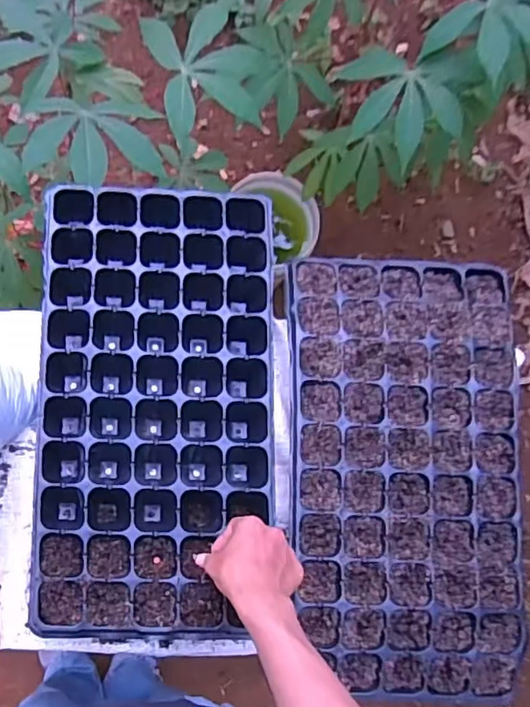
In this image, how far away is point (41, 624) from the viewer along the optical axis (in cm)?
57.6

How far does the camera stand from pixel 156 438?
0.71m

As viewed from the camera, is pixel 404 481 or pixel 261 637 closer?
pixel 261 637

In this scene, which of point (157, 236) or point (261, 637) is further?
point (157, 236)

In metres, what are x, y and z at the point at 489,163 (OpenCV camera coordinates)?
(0.507, -0.416, 1.787)

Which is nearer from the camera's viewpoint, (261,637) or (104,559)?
(261,637)

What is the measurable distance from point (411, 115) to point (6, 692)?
53.32 inches

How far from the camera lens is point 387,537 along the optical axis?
2.325ft

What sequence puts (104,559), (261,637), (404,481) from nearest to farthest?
(261,637), (104,559), (404,481)

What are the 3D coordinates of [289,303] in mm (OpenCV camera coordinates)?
(19, -47, 778)

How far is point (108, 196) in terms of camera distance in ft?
2.57

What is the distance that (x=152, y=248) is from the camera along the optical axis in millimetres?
768

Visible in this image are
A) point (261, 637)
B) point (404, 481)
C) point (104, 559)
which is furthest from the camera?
point (404, 481)

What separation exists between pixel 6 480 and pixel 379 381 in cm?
45.4

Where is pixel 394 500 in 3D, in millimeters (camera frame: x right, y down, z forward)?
(142, 177, 726)

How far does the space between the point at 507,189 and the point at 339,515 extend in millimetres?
1306

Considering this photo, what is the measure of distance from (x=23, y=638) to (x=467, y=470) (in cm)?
54.9

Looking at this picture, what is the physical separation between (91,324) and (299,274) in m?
0.26

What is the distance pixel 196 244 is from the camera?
0.78 m

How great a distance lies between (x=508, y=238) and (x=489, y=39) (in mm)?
792

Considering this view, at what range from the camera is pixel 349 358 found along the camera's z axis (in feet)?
2.52

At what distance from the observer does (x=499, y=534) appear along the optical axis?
0.74 meters

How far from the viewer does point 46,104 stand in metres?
0.92
